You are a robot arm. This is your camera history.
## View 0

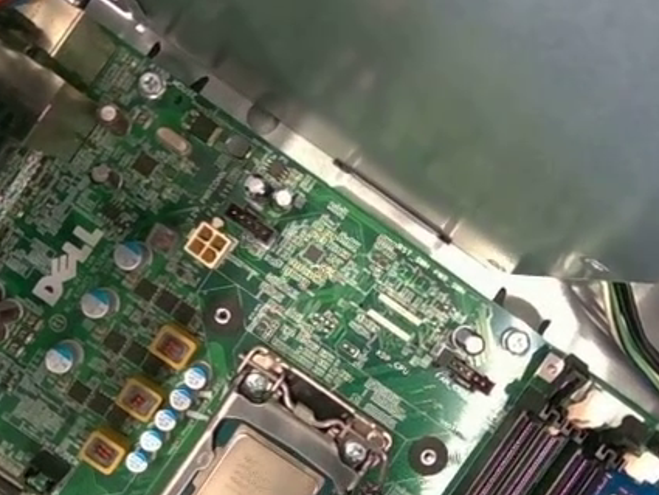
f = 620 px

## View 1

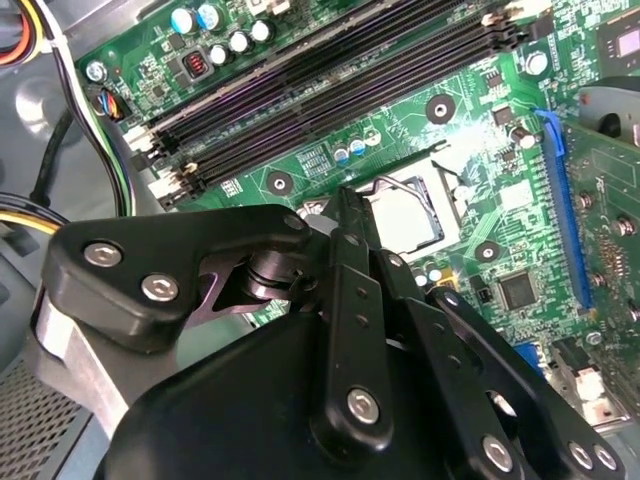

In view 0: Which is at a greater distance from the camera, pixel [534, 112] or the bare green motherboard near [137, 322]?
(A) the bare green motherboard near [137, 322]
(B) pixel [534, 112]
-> A
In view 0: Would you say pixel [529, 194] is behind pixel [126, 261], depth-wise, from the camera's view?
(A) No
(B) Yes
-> A
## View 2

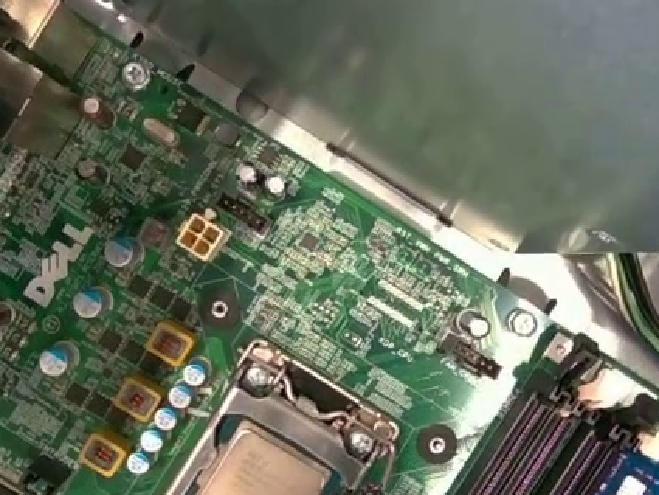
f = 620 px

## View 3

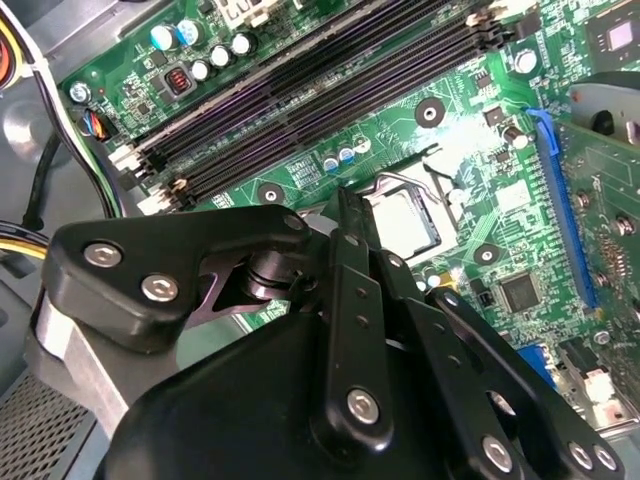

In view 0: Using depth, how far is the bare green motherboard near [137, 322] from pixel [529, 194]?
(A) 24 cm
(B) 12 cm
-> B
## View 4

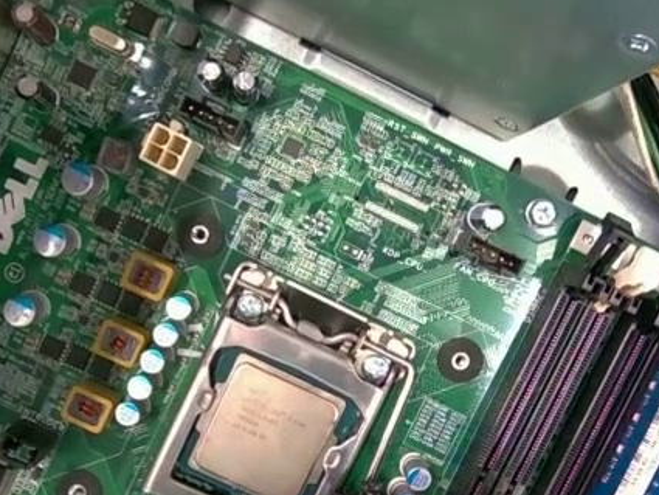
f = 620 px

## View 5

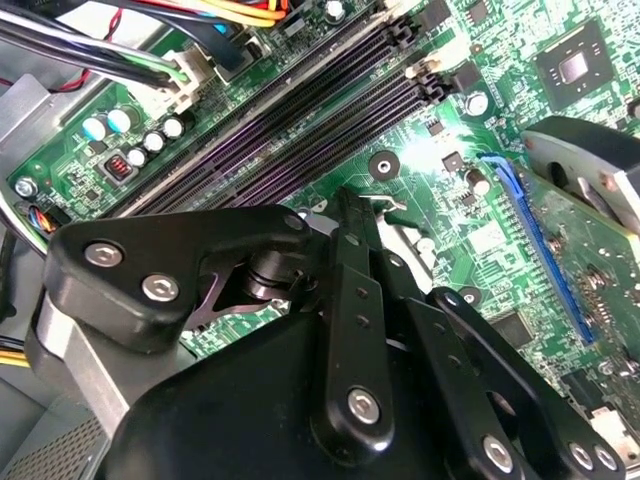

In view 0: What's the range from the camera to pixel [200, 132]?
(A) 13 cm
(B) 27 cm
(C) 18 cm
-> C
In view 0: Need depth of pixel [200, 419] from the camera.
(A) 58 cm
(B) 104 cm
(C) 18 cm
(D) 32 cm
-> C
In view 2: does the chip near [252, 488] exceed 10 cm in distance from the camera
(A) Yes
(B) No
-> A
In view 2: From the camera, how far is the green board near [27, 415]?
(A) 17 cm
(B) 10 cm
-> A
